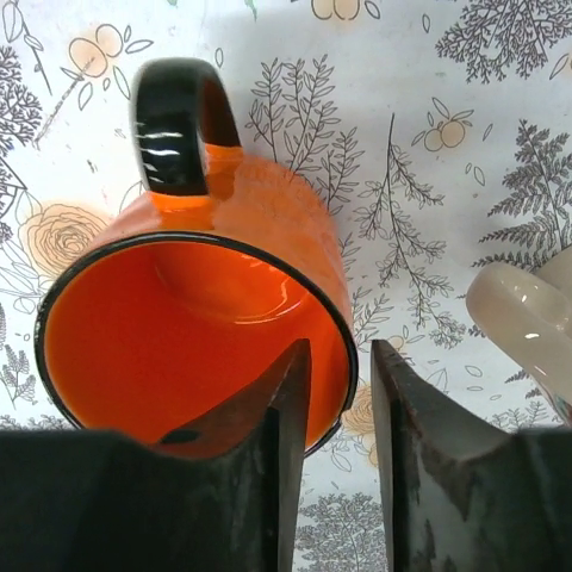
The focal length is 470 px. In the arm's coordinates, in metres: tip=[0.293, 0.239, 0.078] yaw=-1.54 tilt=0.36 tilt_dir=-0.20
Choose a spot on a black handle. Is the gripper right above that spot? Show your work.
Black handle: pixel (180, 106)
Going straight down, the gripper lands at: (337, 351)
Error right in the image ≈ -0.034 m
Error up in the image ≈ 0.076 m
Image right, in the arm's axes = (cos(yaw), sin(yaw)) = (cos(-1.54), sin(-1.54)) = (0.031, -1.000)
Image up, in the arm's axes = (-sin(yaw), cos(yaw)) = (1.000, 0.031)
Move = error right × image right + error up × image up = -0.034 × (0.031, -1.000) + 0.076 × (1.000, 0.031) = (0.075, 0.036) m
Target = tip + move = (0.293, 0.239) + (0.075, 0.036) = (0.368, 0.275) m
Length of the move = √(0.075² + 0.036²) = 0.083 m
Lined up (within 0.02 m)? 0.083 ≥ 0.02, so no
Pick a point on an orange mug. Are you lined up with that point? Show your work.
Orange mug: pixel (217, 271)
Going straight down, the gripper lands at: (337, 351)
Error right in the image ≈ -0.045 m
Error up in the image ≈ 0.003 m
Image right, in the arm's axes = (cos(yaw), sin(yaw)) = (cos(-1.54), sin(-1.54)) = (0.031, -1.000)
Image up, in the arm's axes = (-sin(yaw), cos(yaw)) = (1.000, 0.031)
Move = error right × image right + error up × image up = -0.045 × (0.031, -1.000) + 0.003 × (1.000, 0.031) = (0.002, 0.045) m
Target = tip + move = (0.293, 0.239) + (0.002, 0.045) = (0.295, 0.284) m
Length of the move = √(0.002² + 0.045²) = 0.045 m
Lined up (within 0.02 m)? 0.045 ≥ 0.02, so no
